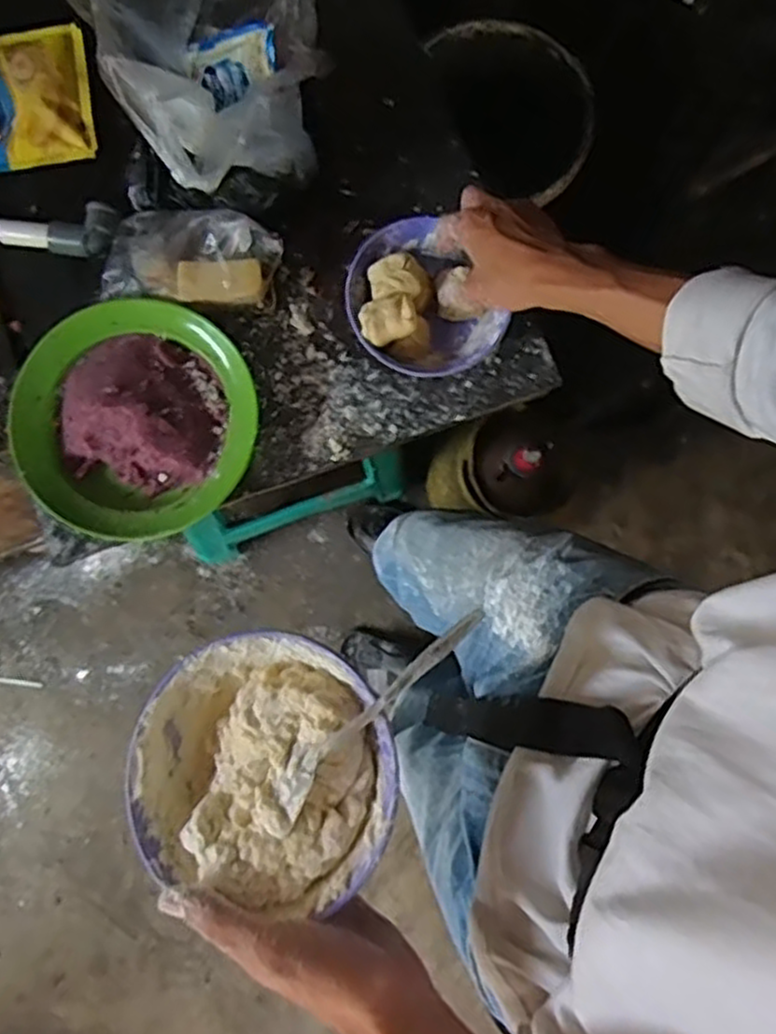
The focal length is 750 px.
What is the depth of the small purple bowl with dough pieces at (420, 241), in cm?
68.6
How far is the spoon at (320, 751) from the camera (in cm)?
38.8
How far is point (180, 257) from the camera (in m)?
0.666
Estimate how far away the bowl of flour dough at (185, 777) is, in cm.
41.6
